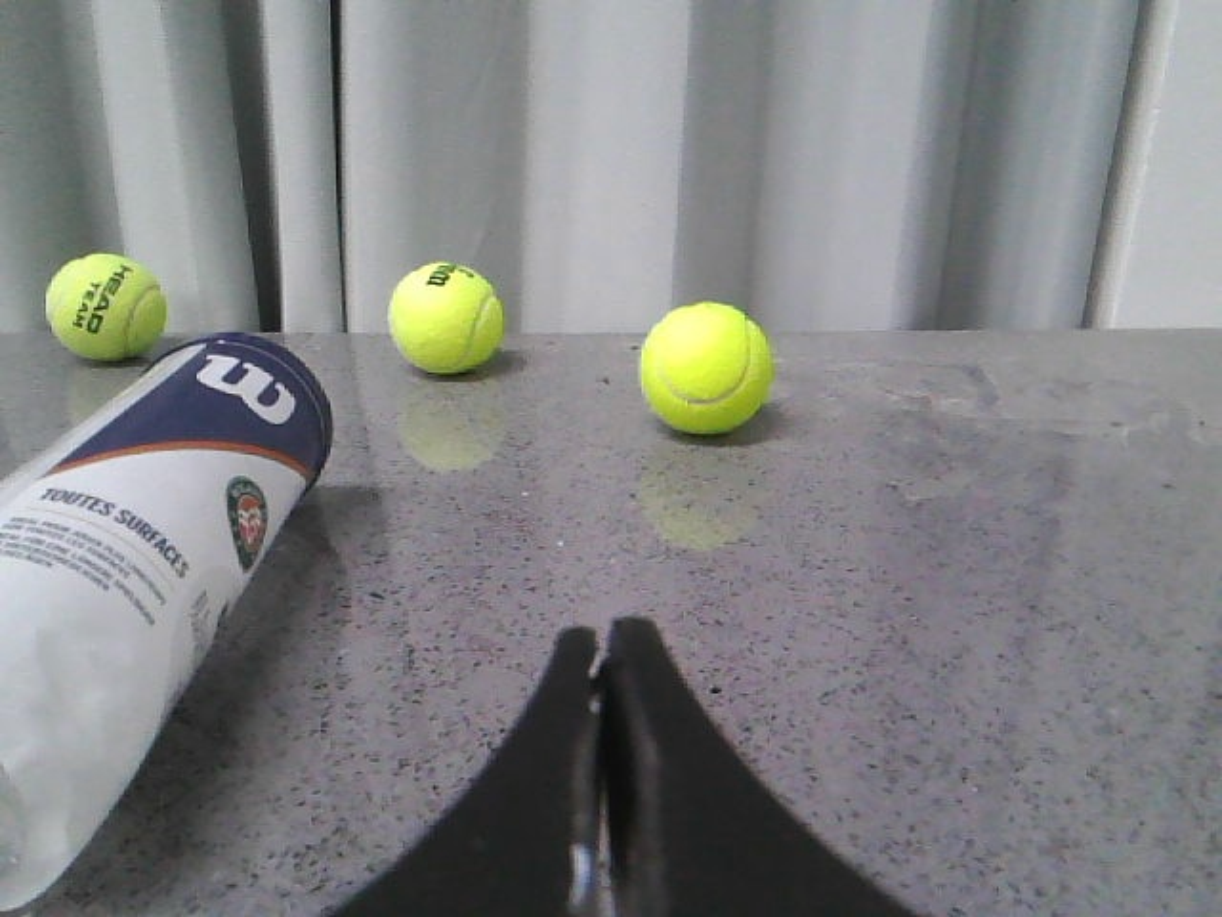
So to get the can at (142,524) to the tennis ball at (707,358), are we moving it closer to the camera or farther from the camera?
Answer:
Farther
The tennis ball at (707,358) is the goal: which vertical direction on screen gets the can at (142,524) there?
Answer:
Up
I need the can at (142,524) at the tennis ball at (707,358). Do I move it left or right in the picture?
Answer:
Right
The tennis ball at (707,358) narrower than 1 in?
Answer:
No
